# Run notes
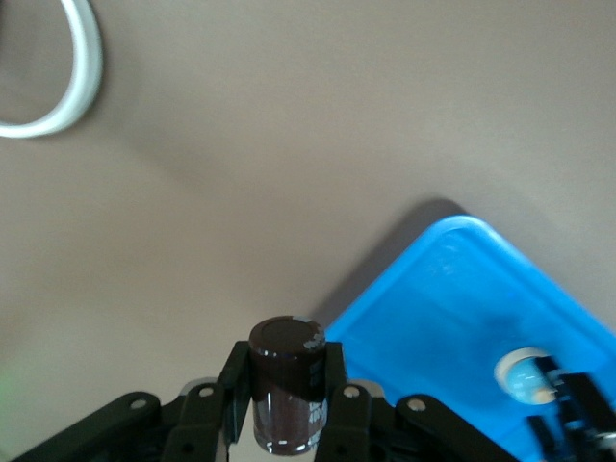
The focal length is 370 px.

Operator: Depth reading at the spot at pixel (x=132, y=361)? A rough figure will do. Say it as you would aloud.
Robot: Forty-five centimetres.
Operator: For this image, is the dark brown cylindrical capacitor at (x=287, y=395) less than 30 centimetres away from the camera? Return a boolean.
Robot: True
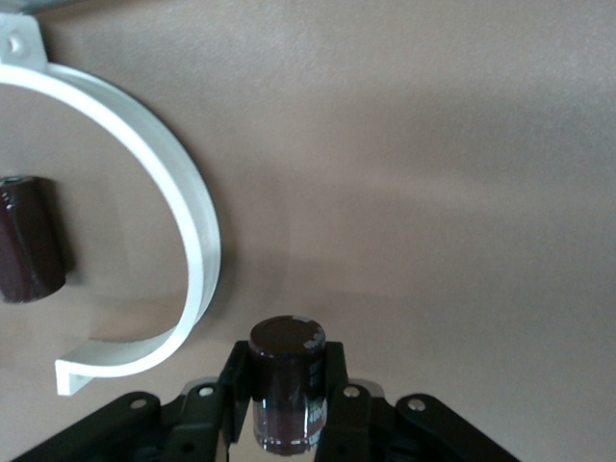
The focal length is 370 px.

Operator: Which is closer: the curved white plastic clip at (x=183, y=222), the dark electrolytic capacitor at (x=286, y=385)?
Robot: The dark electrolytic capacitor.
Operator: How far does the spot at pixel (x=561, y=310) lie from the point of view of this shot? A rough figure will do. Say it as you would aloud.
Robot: Eighteen centimetres.
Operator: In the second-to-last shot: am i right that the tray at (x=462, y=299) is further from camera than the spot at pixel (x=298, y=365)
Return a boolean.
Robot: True
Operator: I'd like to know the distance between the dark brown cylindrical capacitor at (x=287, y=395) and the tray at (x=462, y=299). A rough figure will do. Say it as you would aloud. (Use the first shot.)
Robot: Thirty-two centimetres.
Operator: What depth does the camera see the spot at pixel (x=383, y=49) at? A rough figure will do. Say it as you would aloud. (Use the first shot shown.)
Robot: Thirty-one centimetres.
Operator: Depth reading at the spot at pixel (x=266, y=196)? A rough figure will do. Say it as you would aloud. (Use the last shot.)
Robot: Eighteen centimetres.
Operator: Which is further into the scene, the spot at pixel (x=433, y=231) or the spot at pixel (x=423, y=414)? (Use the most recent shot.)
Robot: The spot at pixel (x=433, y=231).
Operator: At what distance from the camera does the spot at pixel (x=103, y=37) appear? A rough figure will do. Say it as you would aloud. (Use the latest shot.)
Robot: Sixteen centimetres.
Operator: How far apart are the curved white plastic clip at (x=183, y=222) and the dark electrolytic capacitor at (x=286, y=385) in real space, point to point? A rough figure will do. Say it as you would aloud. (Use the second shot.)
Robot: Eight centimetres.
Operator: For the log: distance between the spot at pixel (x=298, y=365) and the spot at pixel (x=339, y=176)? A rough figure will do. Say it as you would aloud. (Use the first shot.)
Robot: Twenty-five centimetres.
